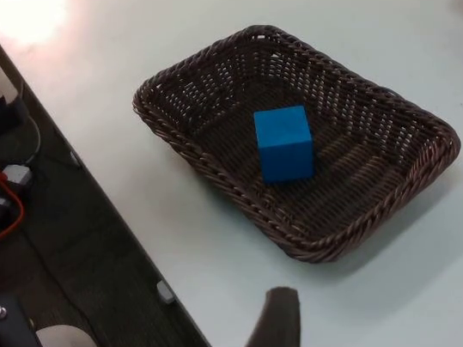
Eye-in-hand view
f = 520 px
Question: What's the camera's distance to the blue cube? I need it in cm. Just the number.
Answer: 47.4

Question: How wide is the blue cube where the fingers would close on it? I need it in cm. Just the number.
Answer: 5.1

